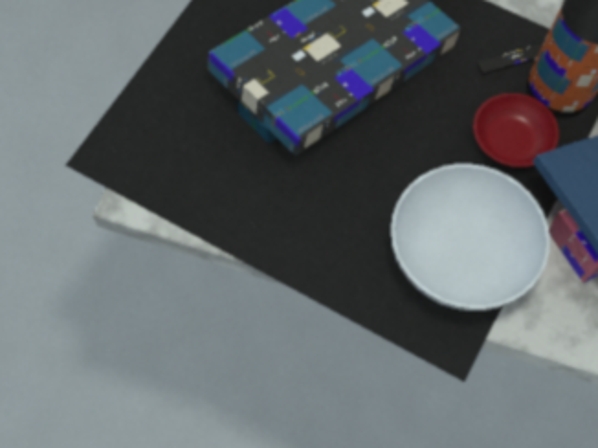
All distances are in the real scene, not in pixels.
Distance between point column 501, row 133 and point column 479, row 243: 0.13m
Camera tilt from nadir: 25°
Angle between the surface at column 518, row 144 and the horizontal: 0°
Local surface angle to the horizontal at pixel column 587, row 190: 17°
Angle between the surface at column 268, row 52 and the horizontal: 8°
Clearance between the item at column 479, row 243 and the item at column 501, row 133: 0.03m
